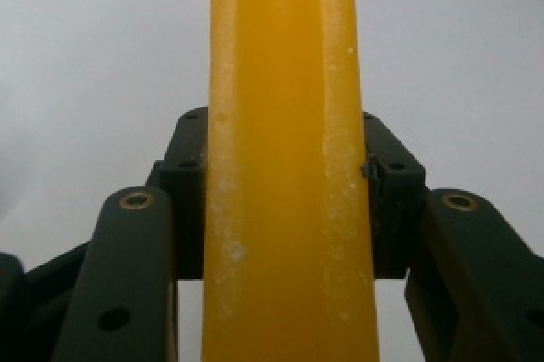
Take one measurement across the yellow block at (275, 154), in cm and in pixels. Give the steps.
Actual size ≈ 3.2 cm
Edge pixels: (208, 154), (364, 154)
Size in pixels = 364 − 208 = 156 px
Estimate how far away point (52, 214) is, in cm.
21.1
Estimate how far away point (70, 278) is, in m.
0.070
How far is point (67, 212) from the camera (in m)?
0.211
